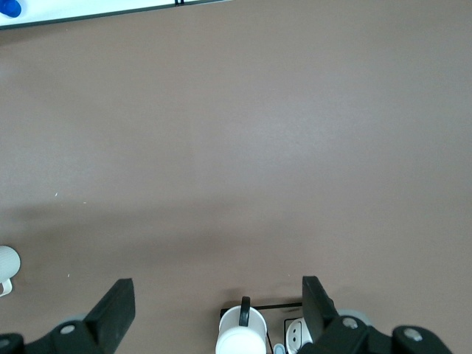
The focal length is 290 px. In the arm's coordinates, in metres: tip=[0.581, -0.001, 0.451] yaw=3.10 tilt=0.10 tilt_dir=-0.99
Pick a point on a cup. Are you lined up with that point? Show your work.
Cup: at (243, 327)
Going straight down, the gripper lands at: (243, 197)
Offset right in the picture ≈ 0.004 m
Offset up in the picture ≈ -0.216 m
Picture right, in the arm's axes = (cos(yaw), sin(yaw)) = (cos(3.10), sin(3.10)) = (-0.999, 0.042)
Picture up, in the arm's axes = (-sin(yaw), cos(yaw)) = (-0.042, -0.999)
Move = offset right × picture right + offset up × picture up = 0.004 × (-0.999, 0.042) + (-0.216) × (-0.042, -0.999) = (0.005, 0.216) m
New position = tip + move = (0.581, -0.001) + (0.005, 0.216) = (0.586, 0.215) m
Distance to move = √(0.005² + 0.216²) = 0.216 m
Lined up (within 0.02 m)? 0.216 ≥ 0.02, so no
